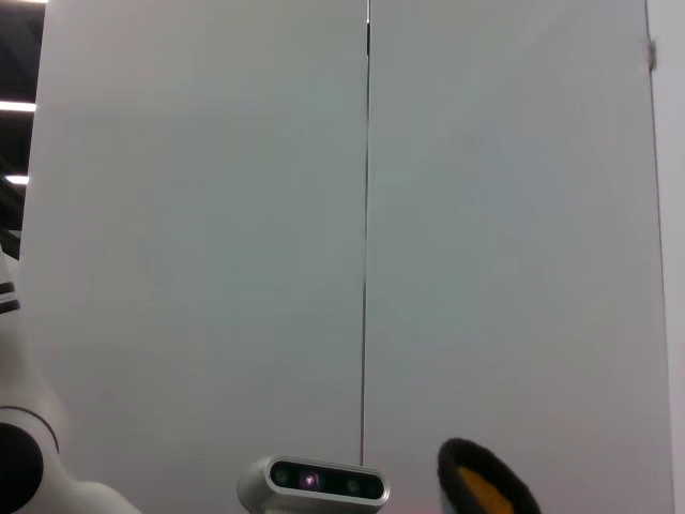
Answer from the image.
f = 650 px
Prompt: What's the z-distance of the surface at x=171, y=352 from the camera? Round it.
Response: Somewhere near 30 inches.

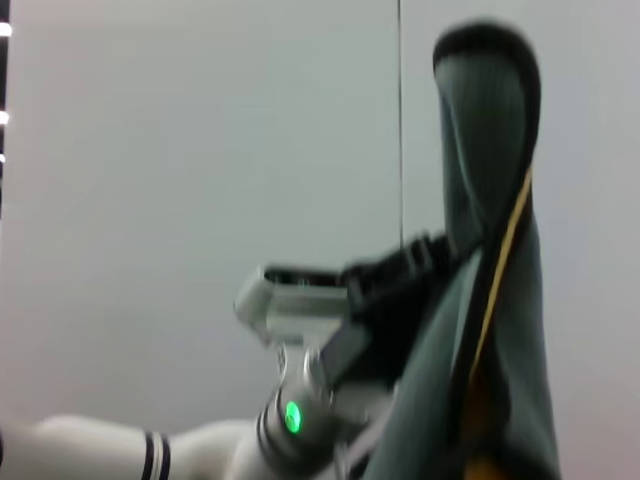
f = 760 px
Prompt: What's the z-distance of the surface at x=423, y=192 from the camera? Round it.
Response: Somewhere near 32 inches.

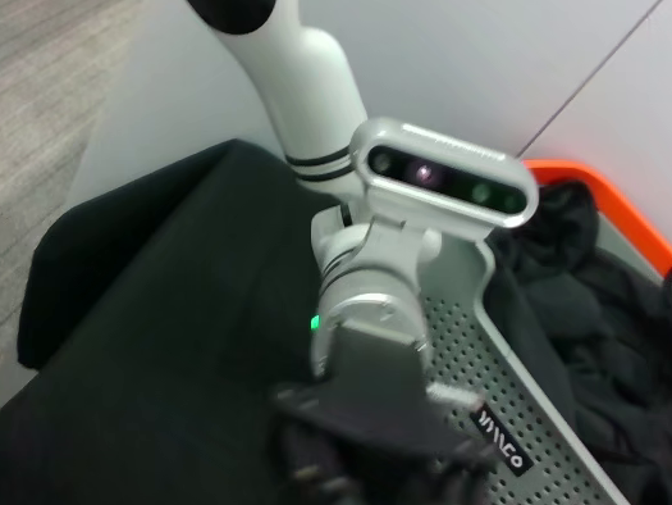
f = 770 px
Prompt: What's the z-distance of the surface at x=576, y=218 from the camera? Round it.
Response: Somewhere near 30 inches.

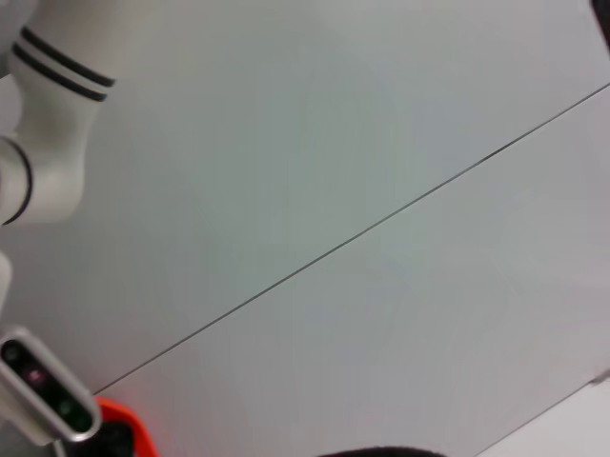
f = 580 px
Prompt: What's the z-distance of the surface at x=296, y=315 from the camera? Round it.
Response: Somewhere near 32 inches.

